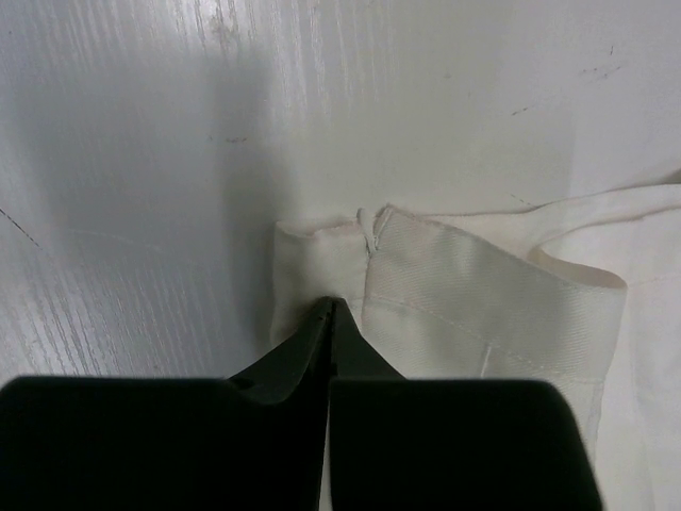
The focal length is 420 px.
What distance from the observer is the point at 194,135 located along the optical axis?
0.118 metres

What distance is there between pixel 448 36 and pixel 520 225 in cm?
7.7

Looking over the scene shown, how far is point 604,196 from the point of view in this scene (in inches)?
7.01

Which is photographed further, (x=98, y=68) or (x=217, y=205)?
(x=217, y=205)

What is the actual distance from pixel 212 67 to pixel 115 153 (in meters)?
0.035

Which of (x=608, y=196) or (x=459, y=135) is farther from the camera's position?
(x=608, y=196)

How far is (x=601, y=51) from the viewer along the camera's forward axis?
0.500 ft

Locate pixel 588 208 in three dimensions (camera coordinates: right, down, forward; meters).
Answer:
(0.102, -0.019, 0.178)

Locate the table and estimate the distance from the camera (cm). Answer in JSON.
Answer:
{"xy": [128, 160], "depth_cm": 11.5}

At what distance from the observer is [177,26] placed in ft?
0.353

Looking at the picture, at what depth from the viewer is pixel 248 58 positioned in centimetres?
11.6

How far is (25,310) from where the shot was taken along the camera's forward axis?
11.9 centimetres

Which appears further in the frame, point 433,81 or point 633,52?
point 633,52

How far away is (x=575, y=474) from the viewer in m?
0.030

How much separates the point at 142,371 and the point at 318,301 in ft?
0.206

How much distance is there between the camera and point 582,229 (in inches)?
7.10

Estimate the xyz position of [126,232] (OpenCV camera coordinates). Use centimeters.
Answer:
(-6.5, -0.6, 12.1)

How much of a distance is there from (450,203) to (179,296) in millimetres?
99

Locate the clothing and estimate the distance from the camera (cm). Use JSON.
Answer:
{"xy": [479, 298], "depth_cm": 14.9}
